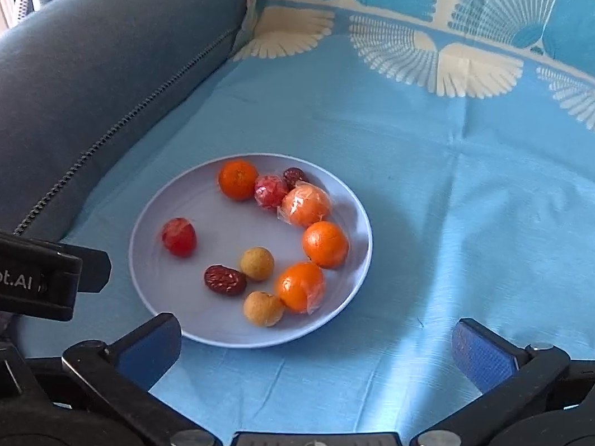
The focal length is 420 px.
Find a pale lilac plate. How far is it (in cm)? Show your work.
Position in the image: (214, 238)
Opposite edges: (129, 250), (371, 250)
Span in pixels = 371 - 129 = 242 px
Actual span ≈ 19.6 cm
Distance from the camera = focal length · actual span / span in pixels = 420 · 19.6 / 242 = 34.0 cm
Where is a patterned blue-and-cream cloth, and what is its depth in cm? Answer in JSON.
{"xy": [544, 210], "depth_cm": 38.3}
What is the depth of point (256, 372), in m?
0.284
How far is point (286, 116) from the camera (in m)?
0.474
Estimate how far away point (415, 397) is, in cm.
26.1
